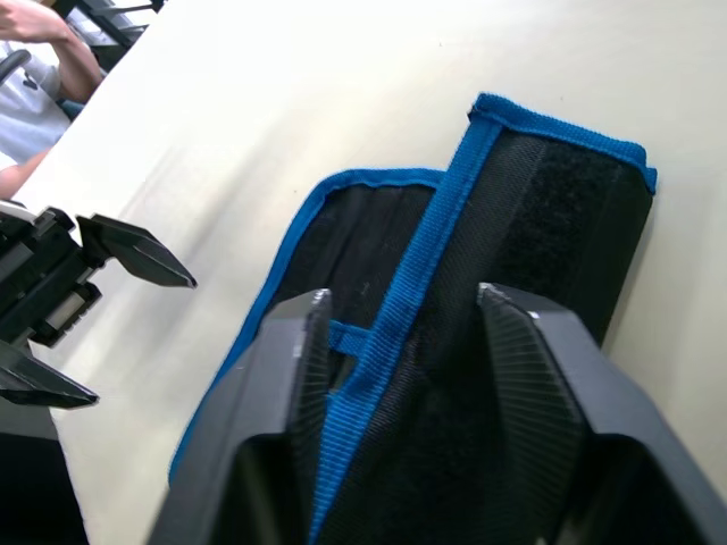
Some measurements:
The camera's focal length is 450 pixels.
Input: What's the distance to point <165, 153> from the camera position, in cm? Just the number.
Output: 40.5
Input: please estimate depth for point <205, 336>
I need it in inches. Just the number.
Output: 9.9
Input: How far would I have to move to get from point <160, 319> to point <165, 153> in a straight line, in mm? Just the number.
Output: 191
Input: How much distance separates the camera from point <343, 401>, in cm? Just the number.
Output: 12.4
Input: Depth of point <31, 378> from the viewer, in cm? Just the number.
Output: 16.7
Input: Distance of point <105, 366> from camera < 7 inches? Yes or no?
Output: no
